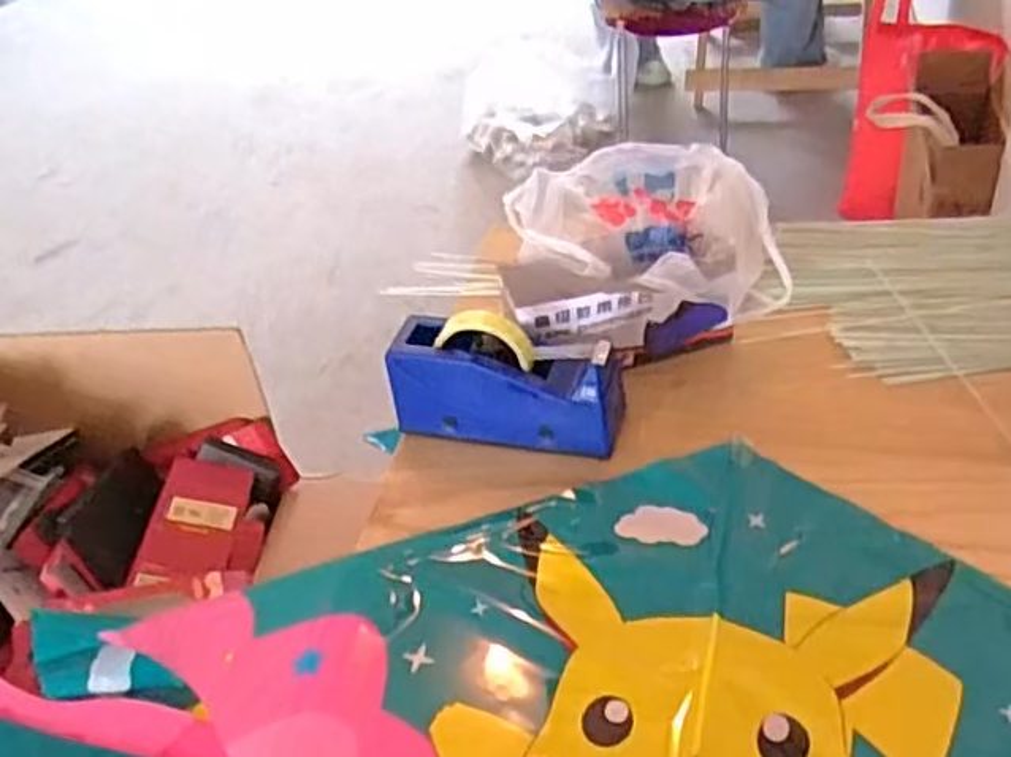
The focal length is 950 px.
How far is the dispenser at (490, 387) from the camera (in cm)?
86.7
